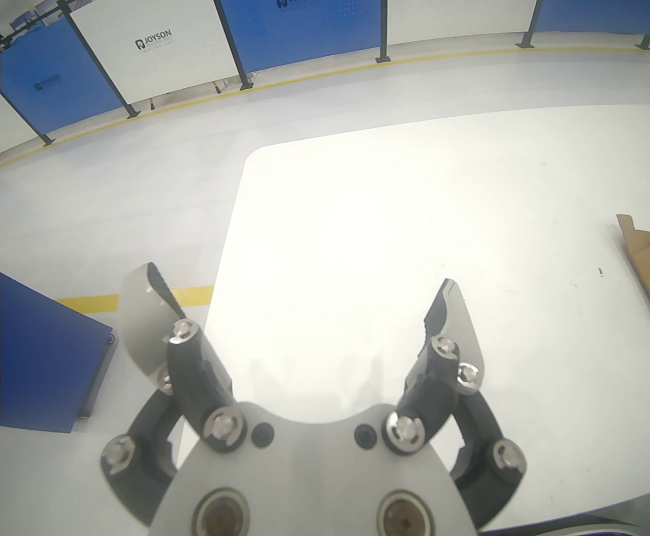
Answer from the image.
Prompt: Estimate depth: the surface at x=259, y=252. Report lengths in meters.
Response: 0.364

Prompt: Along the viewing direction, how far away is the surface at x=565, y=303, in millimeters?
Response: 250

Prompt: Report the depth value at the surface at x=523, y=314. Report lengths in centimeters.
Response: 25.2

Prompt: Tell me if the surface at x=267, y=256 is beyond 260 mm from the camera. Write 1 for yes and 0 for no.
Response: 1

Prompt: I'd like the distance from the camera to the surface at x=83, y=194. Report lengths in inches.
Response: 79.4

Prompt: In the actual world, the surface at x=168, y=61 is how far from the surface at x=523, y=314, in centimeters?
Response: 364.6

